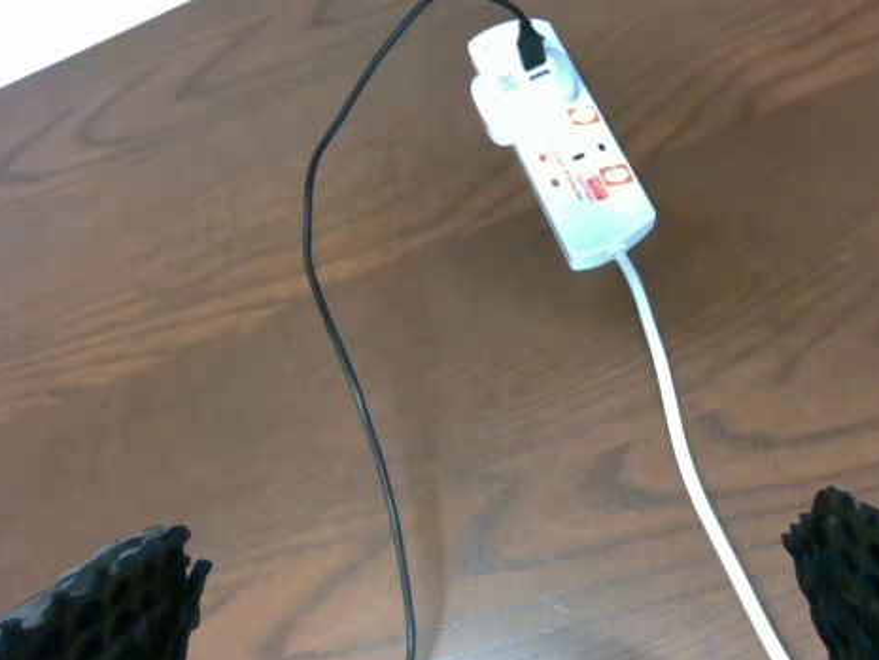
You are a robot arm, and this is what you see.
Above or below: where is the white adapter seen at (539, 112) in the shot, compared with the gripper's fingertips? above
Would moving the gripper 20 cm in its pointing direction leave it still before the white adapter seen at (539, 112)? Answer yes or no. yes
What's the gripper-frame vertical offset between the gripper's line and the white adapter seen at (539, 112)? 3.8 cm up
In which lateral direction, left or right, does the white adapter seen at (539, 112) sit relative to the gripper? right
